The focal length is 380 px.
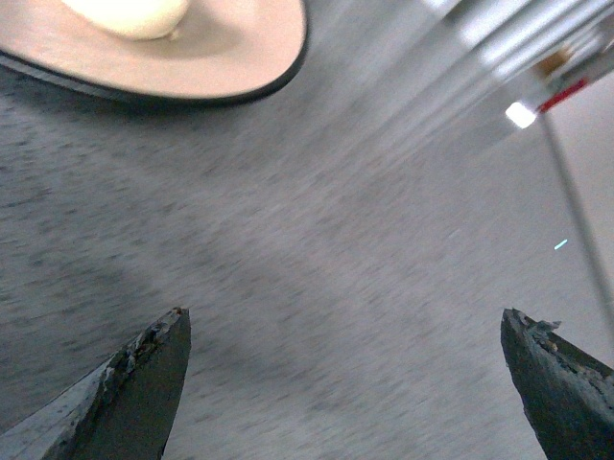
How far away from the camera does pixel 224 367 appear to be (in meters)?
0.158

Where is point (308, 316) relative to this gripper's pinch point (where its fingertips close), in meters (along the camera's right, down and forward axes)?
(-0.007, 0.019, 0.094)

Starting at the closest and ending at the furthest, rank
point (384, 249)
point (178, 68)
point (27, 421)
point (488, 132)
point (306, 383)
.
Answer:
point (27, 421) → point (178, 68) → point (306, 383) → point (384, 249) → point (488, 132)

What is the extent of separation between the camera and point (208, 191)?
189 millimetres

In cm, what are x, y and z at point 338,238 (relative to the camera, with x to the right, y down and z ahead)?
(1.9, 0.2, 23.2)

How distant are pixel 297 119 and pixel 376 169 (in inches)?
2.89

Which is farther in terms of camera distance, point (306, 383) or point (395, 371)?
point (395, 371)

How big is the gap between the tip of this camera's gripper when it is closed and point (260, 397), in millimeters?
82

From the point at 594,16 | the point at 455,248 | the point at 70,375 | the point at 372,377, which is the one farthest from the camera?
the point at 594,16

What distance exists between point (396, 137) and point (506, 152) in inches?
9.70

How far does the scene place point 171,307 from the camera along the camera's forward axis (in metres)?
0.154

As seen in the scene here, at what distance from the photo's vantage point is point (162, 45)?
0.178 metres

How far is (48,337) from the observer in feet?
0.412

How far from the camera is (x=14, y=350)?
0.119 metres

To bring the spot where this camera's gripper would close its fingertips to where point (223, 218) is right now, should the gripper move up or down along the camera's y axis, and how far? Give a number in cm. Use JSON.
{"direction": "up", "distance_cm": 3.0}

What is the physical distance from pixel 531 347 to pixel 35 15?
199mm

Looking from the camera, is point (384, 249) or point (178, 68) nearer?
point (178, 68)

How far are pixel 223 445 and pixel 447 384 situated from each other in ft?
0.499

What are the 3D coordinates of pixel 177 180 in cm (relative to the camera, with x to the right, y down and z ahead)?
(-6.2, -2.6, 18.0)

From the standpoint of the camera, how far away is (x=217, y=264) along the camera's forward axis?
0.574ft

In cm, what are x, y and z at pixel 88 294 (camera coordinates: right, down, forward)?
(-8.0, 2.2, 13.8)

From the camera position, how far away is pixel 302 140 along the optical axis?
0.251 meters

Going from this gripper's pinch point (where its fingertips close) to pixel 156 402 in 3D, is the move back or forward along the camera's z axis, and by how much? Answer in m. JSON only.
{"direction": "back", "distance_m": 0.018}

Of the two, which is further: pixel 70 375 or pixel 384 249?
pixel 384 249

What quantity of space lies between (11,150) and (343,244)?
165 millimetres

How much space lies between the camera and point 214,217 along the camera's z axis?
0.184 m

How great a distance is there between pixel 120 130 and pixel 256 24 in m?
0.094
